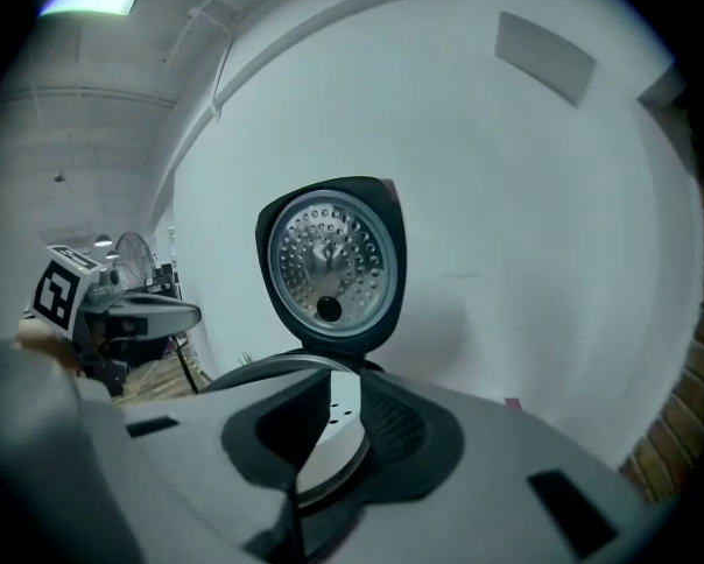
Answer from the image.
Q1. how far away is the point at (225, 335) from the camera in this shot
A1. 34.5 inches from the camera.

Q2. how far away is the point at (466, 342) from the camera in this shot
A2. 13.8 inches from the camera.

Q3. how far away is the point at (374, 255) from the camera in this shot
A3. 9.1 inches from the camera.

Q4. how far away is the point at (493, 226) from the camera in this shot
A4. 11.6 inches from the camera.

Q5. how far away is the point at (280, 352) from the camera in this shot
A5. 25.5 inches from the camera.

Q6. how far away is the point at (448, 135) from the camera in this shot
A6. 11.5 inches from the camera.

